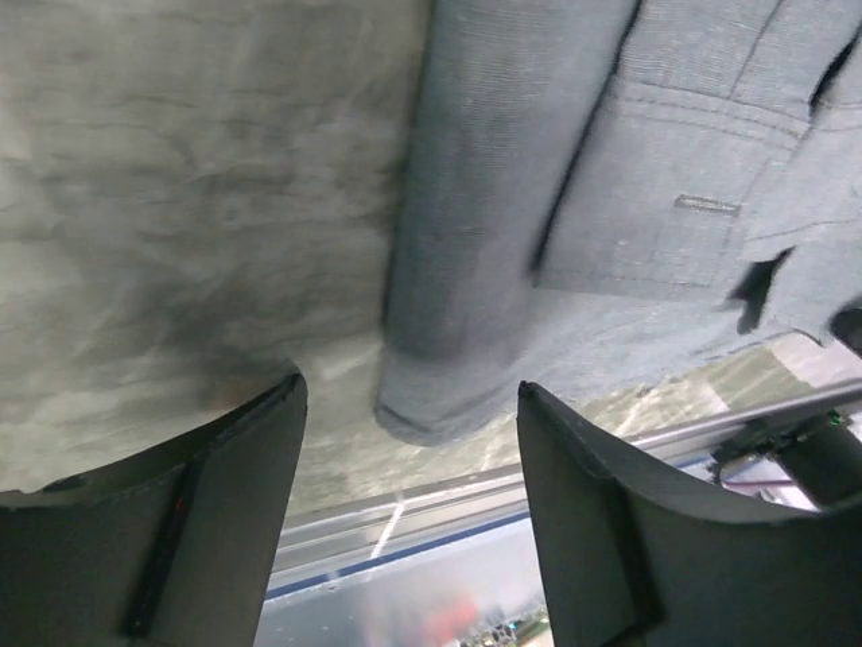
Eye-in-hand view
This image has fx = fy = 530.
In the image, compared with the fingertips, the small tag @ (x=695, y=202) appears higher.
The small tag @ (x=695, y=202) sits 8.9 cm from the gripper's fingertips.
